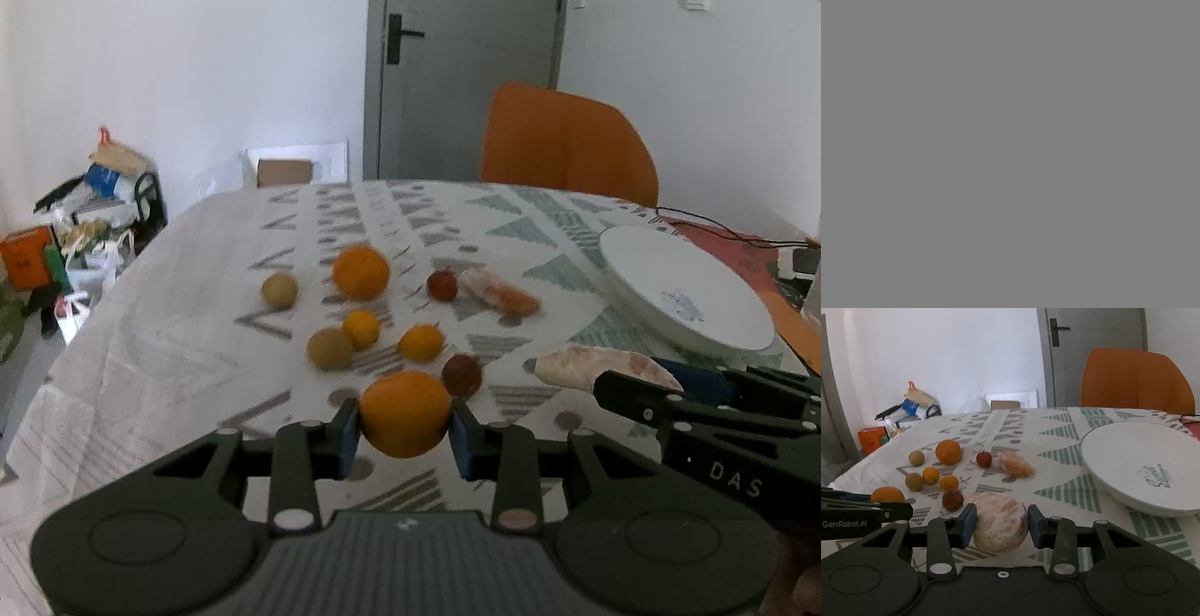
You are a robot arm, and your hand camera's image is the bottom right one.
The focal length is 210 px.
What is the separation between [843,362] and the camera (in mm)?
1751

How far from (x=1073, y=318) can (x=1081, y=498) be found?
5.235 ft

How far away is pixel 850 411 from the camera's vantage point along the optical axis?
6.683 ft

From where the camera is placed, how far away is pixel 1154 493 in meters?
0.20

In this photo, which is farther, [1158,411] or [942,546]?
[1158,411]

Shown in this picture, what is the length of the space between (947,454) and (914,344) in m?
1.89

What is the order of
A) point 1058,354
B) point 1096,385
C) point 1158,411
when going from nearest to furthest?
point 1158,411, point 1096,385, point 1058,354

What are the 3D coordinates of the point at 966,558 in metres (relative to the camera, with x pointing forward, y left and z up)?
(0.171, 0.038, -0.086)

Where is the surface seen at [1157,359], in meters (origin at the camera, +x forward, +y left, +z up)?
(0.594, -0.578, 0.393)

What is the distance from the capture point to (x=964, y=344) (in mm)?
1561

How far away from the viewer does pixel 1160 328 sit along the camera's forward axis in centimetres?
94.9

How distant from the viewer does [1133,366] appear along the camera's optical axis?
636 millimetres

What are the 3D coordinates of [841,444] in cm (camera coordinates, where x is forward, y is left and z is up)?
(218.7, 230.5, 22.7)

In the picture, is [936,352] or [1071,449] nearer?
[1071,449]

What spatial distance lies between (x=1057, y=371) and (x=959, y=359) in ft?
2.76

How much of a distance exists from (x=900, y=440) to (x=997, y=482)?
0.33 meters

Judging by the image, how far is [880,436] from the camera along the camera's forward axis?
80.57 inches

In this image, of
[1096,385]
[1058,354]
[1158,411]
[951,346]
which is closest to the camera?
[1158,411]

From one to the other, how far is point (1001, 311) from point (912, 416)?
120.3cm

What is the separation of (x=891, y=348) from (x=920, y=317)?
0.46 meters

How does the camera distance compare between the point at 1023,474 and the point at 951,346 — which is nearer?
the point at 1023,474

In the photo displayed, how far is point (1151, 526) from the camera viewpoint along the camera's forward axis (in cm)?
16.8

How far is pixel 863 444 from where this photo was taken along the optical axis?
218.8cm
